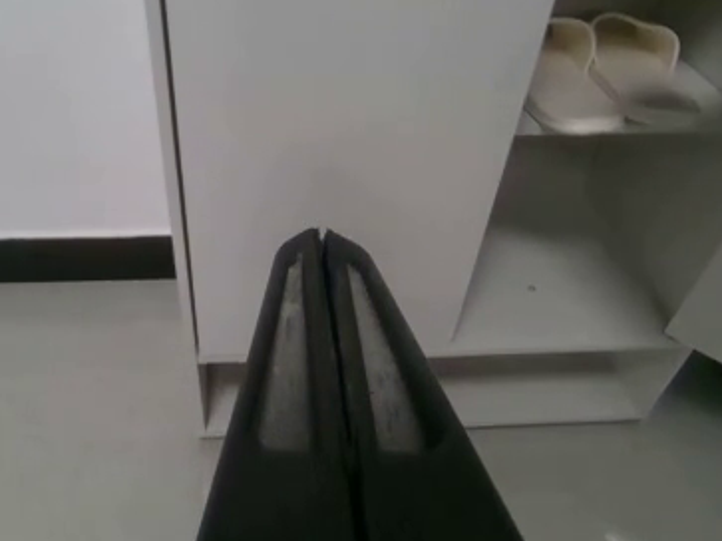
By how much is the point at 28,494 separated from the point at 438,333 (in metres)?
0.41

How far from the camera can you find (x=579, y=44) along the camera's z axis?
22.60 inches

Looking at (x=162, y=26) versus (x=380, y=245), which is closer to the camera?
(x=162, y=26)

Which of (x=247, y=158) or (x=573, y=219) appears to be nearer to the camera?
(x=247, y=158)

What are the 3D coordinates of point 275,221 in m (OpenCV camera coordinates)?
(-0.062, -0.034, 0.456)

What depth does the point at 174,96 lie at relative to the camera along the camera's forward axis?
0.38m

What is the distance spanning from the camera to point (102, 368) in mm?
683

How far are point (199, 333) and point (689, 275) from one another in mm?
435

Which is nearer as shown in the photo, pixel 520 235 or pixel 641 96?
pixel 641 96

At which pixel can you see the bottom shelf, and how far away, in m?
(557, 303), 0.660 m

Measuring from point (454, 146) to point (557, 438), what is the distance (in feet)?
1.27

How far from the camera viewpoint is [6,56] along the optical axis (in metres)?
0.59

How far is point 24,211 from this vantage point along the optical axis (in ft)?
2.28

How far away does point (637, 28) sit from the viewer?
587mm

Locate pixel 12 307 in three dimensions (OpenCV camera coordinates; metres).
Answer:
(-0.415, 0.044, 0.724)

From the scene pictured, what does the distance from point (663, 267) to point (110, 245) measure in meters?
0.59

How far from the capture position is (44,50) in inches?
23.19

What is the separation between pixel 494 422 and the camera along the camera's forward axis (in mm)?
686
